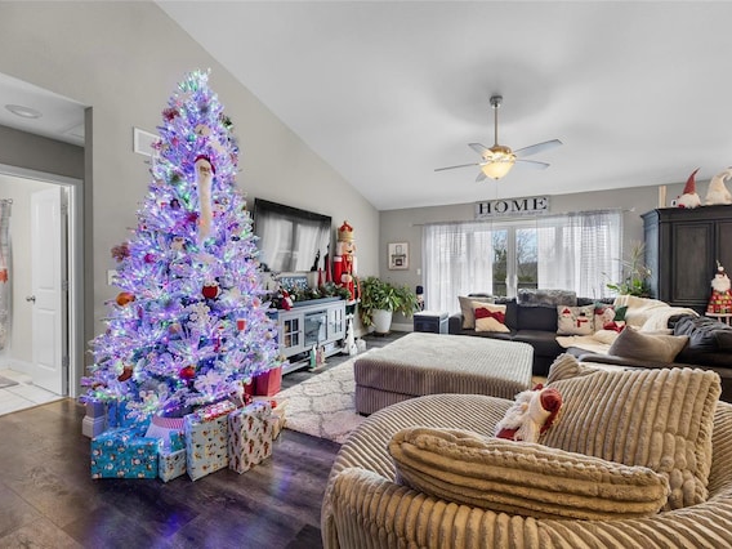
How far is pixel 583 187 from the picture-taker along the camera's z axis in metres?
5.08

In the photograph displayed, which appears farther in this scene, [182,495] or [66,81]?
[66,81]

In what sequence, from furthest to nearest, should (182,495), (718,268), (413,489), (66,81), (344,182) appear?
(344,182)
(718,268)
(66,81)
(182,495)
(413,489)

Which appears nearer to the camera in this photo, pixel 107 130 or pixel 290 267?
pixel 107 130

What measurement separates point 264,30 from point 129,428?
133 inches

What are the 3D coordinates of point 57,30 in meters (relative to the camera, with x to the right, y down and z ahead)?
(-2.15, -1.71, 2.48)

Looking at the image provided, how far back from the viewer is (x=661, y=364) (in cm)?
220

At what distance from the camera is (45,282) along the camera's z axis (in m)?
3.42

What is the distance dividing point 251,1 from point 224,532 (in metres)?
3.69

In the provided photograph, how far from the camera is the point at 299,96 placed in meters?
3.88

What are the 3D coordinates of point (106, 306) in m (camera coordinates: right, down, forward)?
(-2.04, 0.25, 2.78)

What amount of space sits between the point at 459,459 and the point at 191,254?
214cm

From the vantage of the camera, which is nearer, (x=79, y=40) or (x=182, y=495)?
(x=182, y=495)

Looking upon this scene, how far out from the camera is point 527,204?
553 centimetres

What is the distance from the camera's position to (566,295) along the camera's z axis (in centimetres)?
420

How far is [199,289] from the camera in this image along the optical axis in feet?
7.48

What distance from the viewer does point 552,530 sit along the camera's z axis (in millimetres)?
536

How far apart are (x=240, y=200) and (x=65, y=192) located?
1.97 meters

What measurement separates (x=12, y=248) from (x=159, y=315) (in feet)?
10.9

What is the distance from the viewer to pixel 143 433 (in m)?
2.24

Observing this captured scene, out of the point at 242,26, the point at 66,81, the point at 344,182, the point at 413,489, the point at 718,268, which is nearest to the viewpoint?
the point at 413,489

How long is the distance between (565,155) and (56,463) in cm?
566

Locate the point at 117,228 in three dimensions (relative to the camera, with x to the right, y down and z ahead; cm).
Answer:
(-200, -37, 285)
